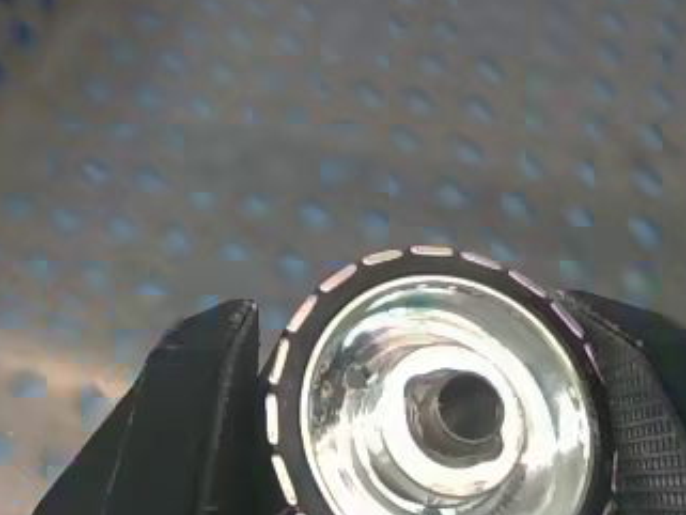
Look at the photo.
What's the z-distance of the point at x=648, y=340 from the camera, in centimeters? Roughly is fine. 9 cm
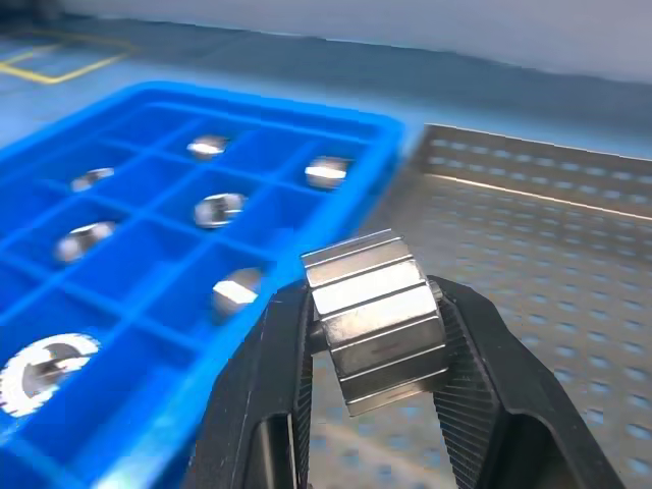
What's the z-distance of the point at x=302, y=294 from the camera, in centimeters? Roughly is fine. 9 cm
